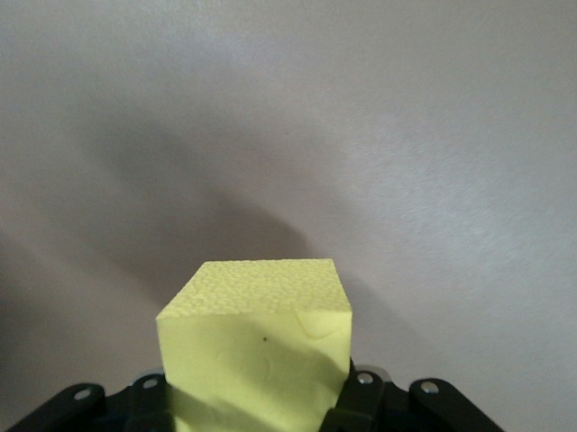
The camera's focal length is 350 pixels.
Depth estimate for pixel (196, 97), please. A rough figure will do. Answer: around 195 mm
Depth estimate for pixel (450, 386), please. A rough figure will do. Answer: around 105 mm
Depth estimate for pixel (542, 30), please. A rough figure will do. Answer: around 179 mm
Depth estimate for pixel (369, 183), please. A rough figure will do. Answer: around 196 mm
Depth estimate for pixel (303, 207), please. A rough figure will do. Answer: around 201 mm
